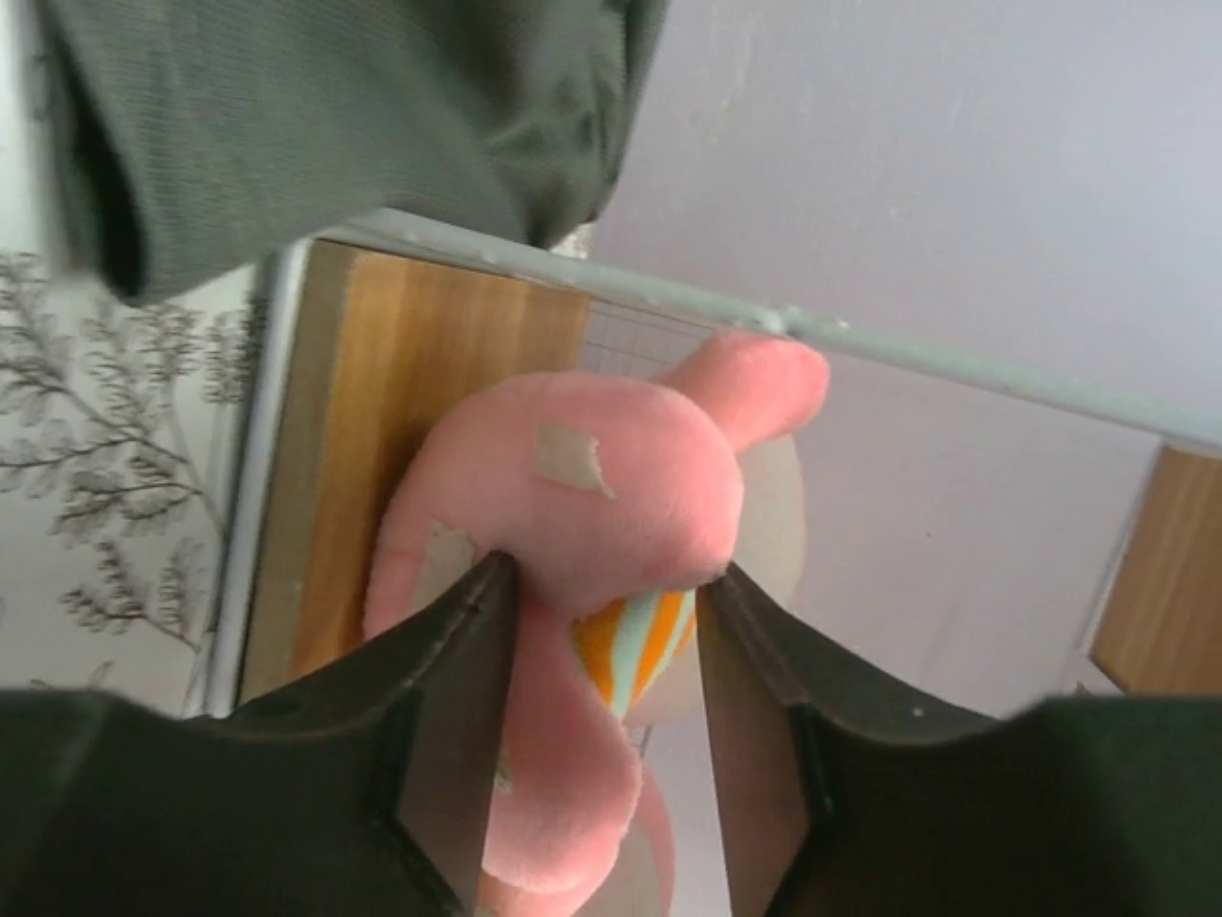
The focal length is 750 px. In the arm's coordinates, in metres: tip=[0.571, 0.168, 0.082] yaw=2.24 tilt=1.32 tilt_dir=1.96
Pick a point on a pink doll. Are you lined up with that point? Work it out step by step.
Pink doll: at (604, 478)
Where the gripper would land if lowered straight down: (399, 510)
Offset right in the image ≈ 0.007 m
Offset up in the image ≈ 0.028 m
Image right, in the arm's axes = (cos(yaw), sin(yaw)) = (cos(2.24), sin(2.24)) = (-0.620, 0.784)
Image up, in the arm's axes = (-sin(yaw), cos(yaw)) = (-0.784, -0.620)
Move = offset right · image right + offset up · image up = 0.007 · (-0.620, 0.784) + 0.028 · (-0.784, -0.620) = (-0.026, -0.012) m
Goal = tip + move = (0.571, 0.168) + (-0.026, -0.012) = (0.545, 0.156) m
Distance to move = √((-0.026)² + (-0.012)²) = 0.029 m
Lined up (within 0.02 m)? 0.029 ≥ 0.02, so no
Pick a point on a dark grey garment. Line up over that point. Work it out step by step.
Dark grey garment: at (239, 125)
Where the gripper would land if lowered straight down: (399, 510)
Offset right in the image ≈ 0.018 m, ignoring height (the point only appears left of the landing spot because of the viewpoint)
Offset up in the image ≈ 0.079 m
Image right, in the arm's axes = (cos(yaw), sin(yaw)) = (cos(2.24), sin(2.24)) = (-0.620, 0.784)
Image up, in the arm's axes = (-sin(yaw), cos(yaw)) = (-0.784, -0.620)
Move = offset right · image right + offset up · image up = 0.018 · (-0.620, 0.784) + 0.079 · (-0.784, -0.620) = (-0.073, -0.035) m
Goal = tip + move = (0.571, 0.168) + (-0.073, -0.035) = (0.498, 0.133) m
Distance to move = √((-0.073)² + (-0.035)²) = 0.081 m
Lined up before the move (within 0.02 m)? 0.081 ≥ 0.02, so no
